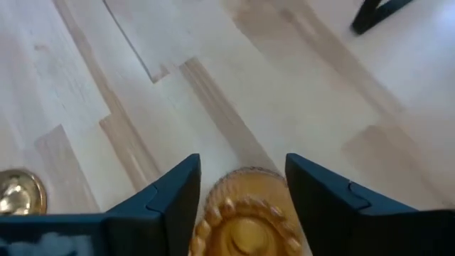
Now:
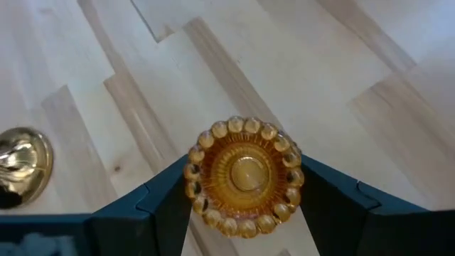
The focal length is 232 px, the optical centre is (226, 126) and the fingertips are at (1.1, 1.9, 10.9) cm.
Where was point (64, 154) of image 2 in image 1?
[58, 196]
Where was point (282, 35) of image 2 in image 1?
[276, 78]
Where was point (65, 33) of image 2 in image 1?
[60, 70]
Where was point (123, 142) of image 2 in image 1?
[120, 186]
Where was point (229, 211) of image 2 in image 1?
out of view
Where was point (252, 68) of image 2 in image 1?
[247, 110]
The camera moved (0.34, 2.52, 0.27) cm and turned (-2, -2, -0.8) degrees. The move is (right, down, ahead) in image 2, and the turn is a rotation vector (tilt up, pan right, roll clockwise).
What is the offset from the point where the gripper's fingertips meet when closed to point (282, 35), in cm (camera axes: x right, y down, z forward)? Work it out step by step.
Match in image 1: (276, 78)
Lens distortion: small
With the camera's turn undone = (276, 78) rotated by (2, 2, 0.8) degrees = (286, 70)
Disparity in y = 70 - 35 = 35 px
Pixels from centre = 70 - 126 = -56 px
Depth = (focal length * move down - pixels from centre * move ahead) / disparity = (232 * 2.52 - (-56) * 0.27) / 35 = (584.64 - (-15.12)) / 35 = 599.76 / 35 = 17.1 cm
Right of the camera = (x - centre x) * depth / focal length = (282 - 226) * 17.1 / 232 = 4.1 cm
Down from the camera = (y - centre y) * depth / focal length = (35 - 126) * 17.1 / 232 = -6.7 cm
Offset = (right, down, depth) - fingertips = (4.1, -6.7, 17.1) - (1.1, 1.9, 10.9) = (3.0, -8.6, 6.2) cm
Would the fingertips close on that exact spot? no
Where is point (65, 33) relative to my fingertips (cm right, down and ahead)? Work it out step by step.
Match in image 1: (60, 70)
Lens distortion: small
With the camera's turn undone = (60, 70) rotated by (2, 2, 0.8) degrees = (71, 61)
Disparity in y = 61 - 33 = 28 px
Pixels from centre = 61 - 126 = -65 px
Depth = (focal length * move down - pixels from centre * move ahead) / disparity = (232 * 2.52 - (-65) * 0.27) / 28 = (584.64 - (-17.55)) / 28 = 602.19 / 28 = 21.5 cm
Right of the camera ≈ -15.1 cm
Down from the camera ≈ -8.7 cm
Offset = (right, down, depth) - fingertips = (-15.1, -8.7, 21.5) - (1.1, 1.9, 10.9) = (-16.2, -10.6, 10.6) cm
Would the fingertips close on that exact spot? no
